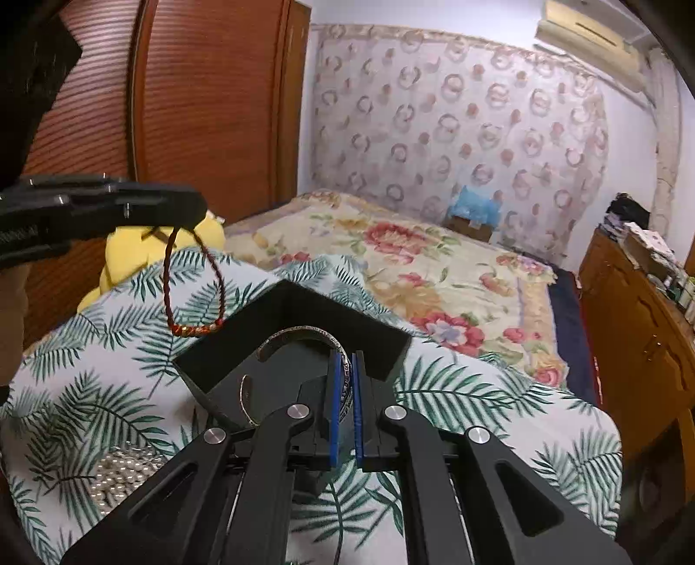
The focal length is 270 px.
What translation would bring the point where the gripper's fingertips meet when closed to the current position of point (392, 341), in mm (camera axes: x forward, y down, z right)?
(71, 0, 34)

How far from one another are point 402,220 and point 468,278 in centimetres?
49.5

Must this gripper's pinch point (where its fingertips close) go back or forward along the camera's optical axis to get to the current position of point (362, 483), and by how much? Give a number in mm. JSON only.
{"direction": "forward", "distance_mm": 22}

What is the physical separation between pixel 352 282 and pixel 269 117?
93.5 cm

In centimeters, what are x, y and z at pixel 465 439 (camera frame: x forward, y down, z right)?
(6.4, 4.2, 3.5)

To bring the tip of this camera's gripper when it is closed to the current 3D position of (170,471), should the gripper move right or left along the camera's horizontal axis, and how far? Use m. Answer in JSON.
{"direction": "left", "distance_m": 0.047}

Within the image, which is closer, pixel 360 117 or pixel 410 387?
pixel 410 387

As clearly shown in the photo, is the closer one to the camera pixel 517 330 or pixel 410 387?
pixel 410 387

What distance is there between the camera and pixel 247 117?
0.914 m

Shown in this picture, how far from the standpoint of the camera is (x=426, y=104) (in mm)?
1479

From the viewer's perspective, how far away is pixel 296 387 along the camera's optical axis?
0.209m

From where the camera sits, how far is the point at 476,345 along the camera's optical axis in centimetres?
62.9

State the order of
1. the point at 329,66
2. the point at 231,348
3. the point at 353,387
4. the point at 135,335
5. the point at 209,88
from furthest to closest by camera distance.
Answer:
the point at 329,66
the point at 209,88
the point at 135,335
the point at 231,348
the point at 353,387

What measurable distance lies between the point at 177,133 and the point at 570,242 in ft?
7.782

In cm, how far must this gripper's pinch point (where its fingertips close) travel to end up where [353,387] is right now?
3.4

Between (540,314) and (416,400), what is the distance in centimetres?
85.3

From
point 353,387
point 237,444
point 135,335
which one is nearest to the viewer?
point 237,444

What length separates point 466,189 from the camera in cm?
170.0

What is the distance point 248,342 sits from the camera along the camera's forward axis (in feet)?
0.731

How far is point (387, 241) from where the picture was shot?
108.9 centimetres

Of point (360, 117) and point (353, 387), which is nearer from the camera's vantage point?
point (353, 387)

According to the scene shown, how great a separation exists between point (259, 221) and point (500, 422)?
1.041m

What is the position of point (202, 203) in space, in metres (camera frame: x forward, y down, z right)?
(0.106, -0.041, -0.066)

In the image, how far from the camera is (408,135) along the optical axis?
1.662 m

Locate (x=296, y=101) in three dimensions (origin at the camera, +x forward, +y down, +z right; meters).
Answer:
(1.657, -1.481, -0.382)

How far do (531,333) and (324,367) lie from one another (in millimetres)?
763

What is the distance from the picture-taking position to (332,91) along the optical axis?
1.674 meters
